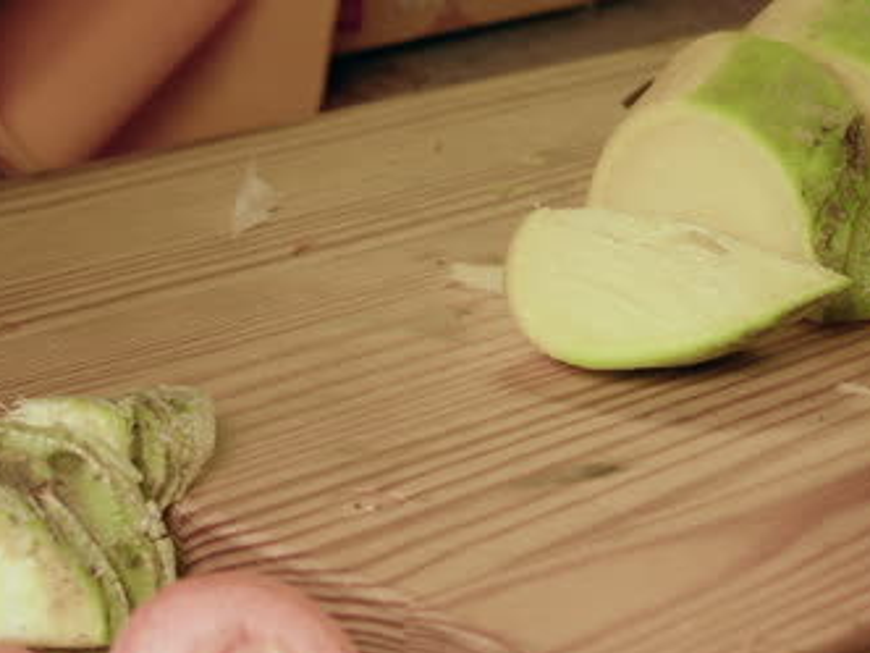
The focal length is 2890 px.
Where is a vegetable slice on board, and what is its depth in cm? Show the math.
Location: (648, 289)
Endpoints: (509, 281), (842, 289)
Size in the image = √((842 - 509)² + (289 - 281)²) = 333 px
Actual size ≈ 6.5 cm
Depth = focal length × actual size / size in the image = 2890 × 6.5 / 333 = 56.4 cm
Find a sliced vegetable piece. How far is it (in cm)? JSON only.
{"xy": [776, 174], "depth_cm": 57.7}
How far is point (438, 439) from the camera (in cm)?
54.9
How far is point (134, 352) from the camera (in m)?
0.595
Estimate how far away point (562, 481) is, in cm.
53.1
